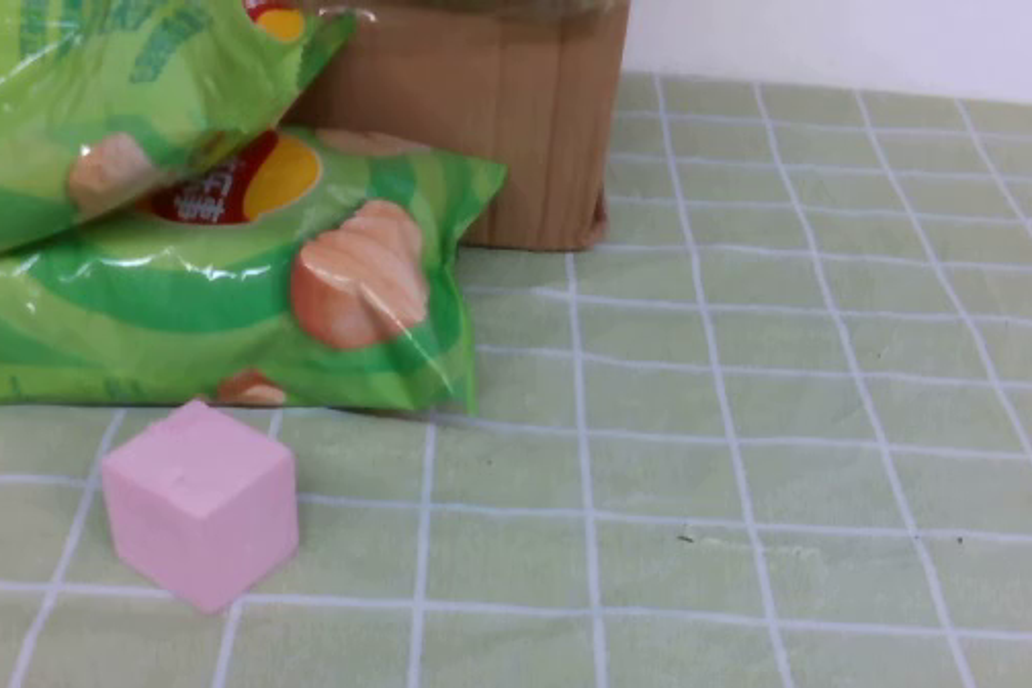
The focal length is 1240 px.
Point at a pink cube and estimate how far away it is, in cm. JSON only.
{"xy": [201, 486], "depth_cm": 30.9}
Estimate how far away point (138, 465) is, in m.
0.314
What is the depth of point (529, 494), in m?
0.369
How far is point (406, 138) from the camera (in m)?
0.440
